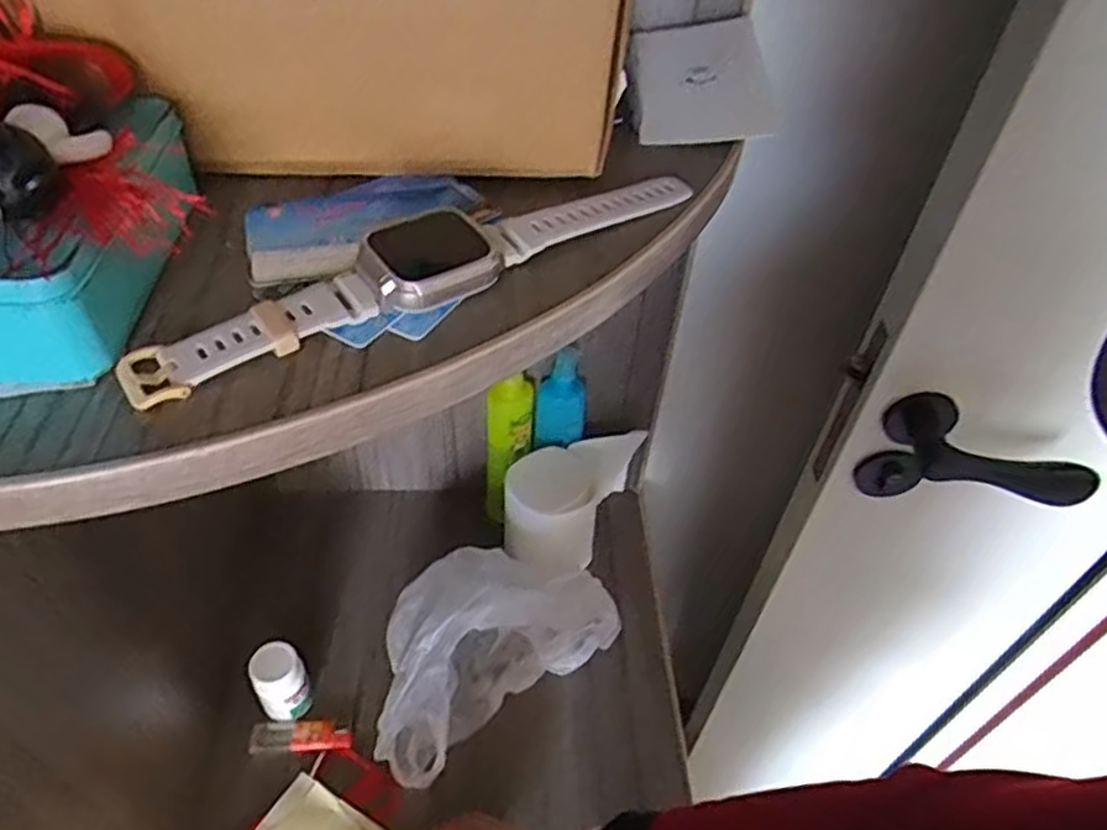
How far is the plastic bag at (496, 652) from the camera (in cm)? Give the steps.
Endpoints: (373, 756), (600, 581)
Physical span ≈ 23.7 cm
Span in pixels = sqrt((600 - 373)^2 + (756 - 581)^2) = 287 px
Focal length ≈ 770 px
Depth = focal length * physical span / span in pixels = 770 * 23.7 / 287 = 63.6 cm
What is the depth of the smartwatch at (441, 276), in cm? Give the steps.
Endpoints: (116, 378), (679, 177)
Physical span ≈ 22.8 cm
Span in pixels = sqrt((679 - 116)^2 + (378 - 177)^2) = 598 px
Depth = focal length * physical span / span in pixels = 770 * 22.8 / 598 = 29.4 cm
